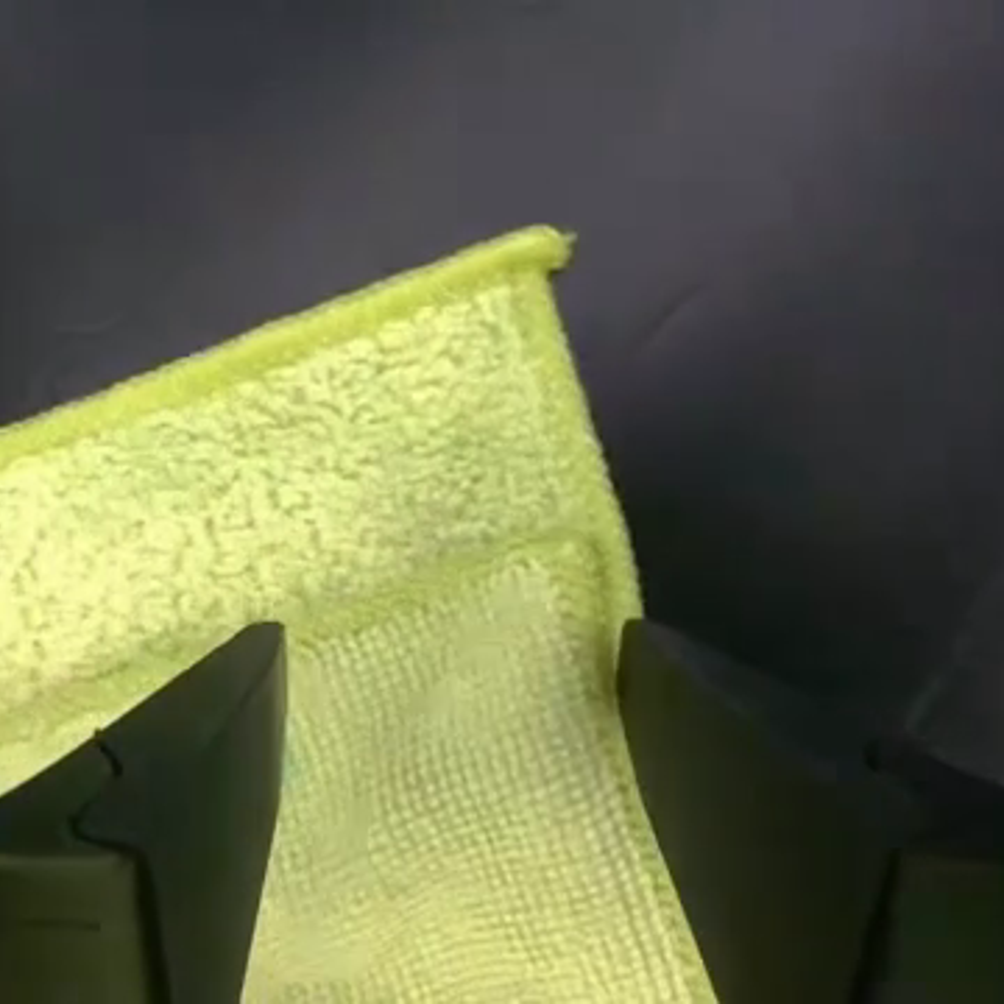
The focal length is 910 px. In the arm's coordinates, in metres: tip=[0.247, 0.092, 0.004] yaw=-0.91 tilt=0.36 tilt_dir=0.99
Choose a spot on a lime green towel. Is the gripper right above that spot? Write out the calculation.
Lime green towel: at (333, 483)
Spot straight below the gripper: (462, 651)
Error right in the image ≈ -0.018 m
Error up in the image ≈ 0.023 m
Image right, in the arm's axes = (cos(yaw), sin(yaw)) = (cos(-0.91), sin(-0.91)) = (0.614, -0.790)
Image up, in the arm's axes = (-sin(yaw), cos(yaw)) = (0.790, 0.614)
Move = error right * image right + error up * image up = -0.018 * (0.614, -0.790) + 0.023 * (0.790, 0.614) = (0.007, 0.028) m
Goal = tip + move = (0.247, 0.092) + (0.007, 0.028) = (0.254, 0.120) m
Length of the move = sqrt(0.007^2 + 0.028^2) = 0.029 m
Lined up (within 0.02 m)? 0.029 >= 0.02, so no
